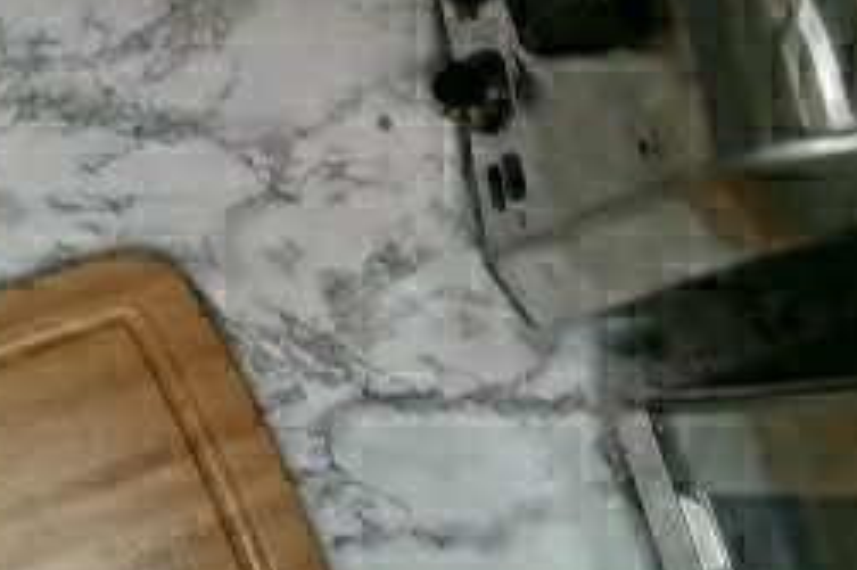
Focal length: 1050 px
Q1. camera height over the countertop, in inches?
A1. Around 14.9 inches

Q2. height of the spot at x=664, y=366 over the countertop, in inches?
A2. Around 0.0 inches

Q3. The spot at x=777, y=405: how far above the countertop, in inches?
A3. Around 4.5 inches

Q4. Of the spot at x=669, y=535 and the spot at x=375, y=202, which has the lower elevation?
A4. The spot at x=375, y=202

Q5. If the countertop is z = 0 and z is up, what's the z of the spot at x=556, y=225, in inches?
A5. Around 3.3 inches

